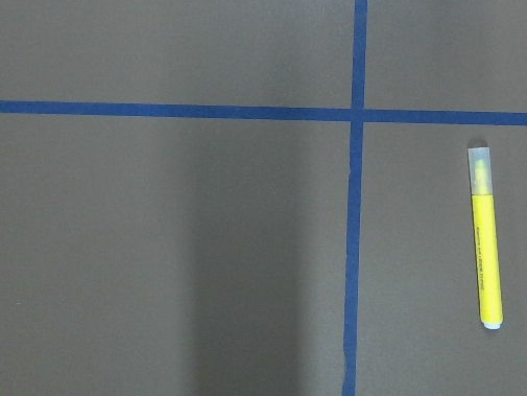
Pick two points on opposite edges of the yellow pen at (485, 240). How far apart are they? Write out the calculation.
Real span ~ 13.3 cm
Edges: (478, 147), (492, 328)
Span in pixels = sqrt((492 - 478)**2 + (328 - 147)**2) = 182 px
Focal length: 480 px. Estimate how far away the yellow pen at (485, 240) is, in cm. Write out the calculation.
Depth = focal length * real span / span in pixels = 480 * 13.3 / 182 = 35.1 cm
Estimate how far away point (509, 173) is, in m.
0.37
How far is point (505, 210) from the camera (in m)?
0.37
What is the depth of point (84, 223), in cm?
38.3
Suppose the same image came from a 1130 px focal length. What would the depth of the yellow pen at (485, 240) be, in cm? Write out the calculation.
Depth = focal length * real span / span in pixels = 1130 * 13.3 / 182 = 82.6 cm
